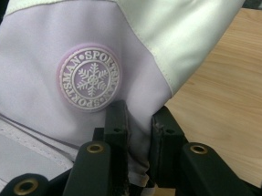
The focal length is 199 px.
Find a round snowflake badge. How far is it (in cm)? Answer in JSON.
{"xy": [90, 76], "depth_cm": 8.9}
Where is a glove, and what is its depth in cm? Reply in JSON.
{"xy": [73, 90], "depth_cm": 9.0}
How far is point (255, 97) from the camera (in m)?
0.267
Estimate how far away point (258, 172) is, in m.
0.221
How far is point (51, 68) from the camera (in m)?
0.088
